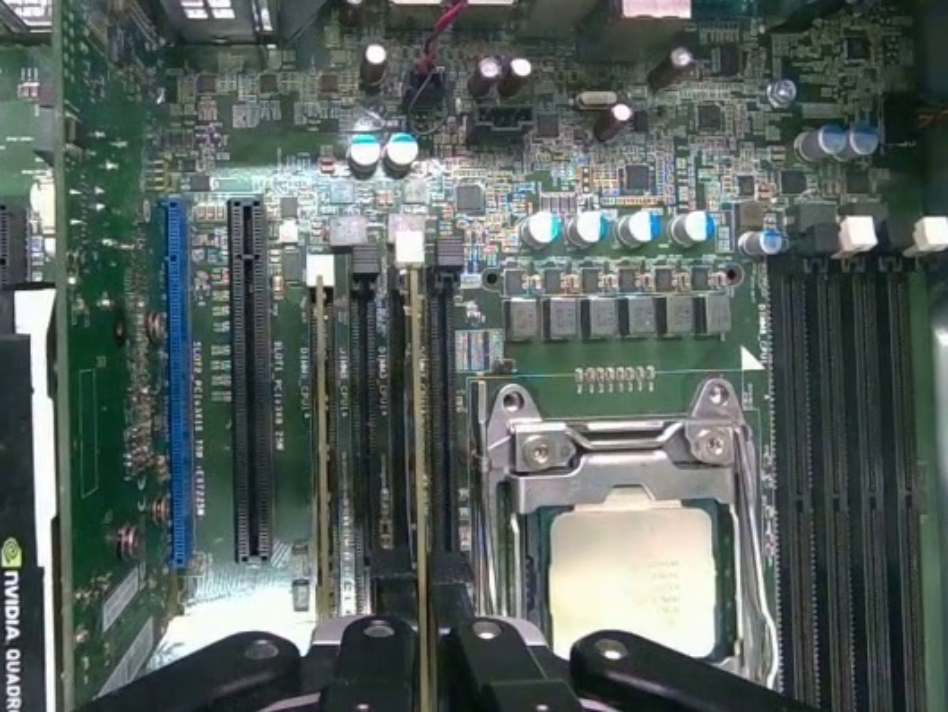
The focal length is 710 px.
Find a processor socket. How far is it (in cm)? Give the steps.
Location: (629, 556)
Edge pixels: (551, 572), (715, 572)
Size in pixels = 715 − 551 = 164 px
Physical size ≈ 4.3 cm
Depth = focal length × physical size ÷ size in pixels = 710 × 4.3 ÷ 164 = 18.6 cm
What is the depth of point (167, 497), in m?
0.17
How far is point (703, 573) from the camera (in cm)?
18.2
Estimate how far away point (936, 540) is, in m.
0.19
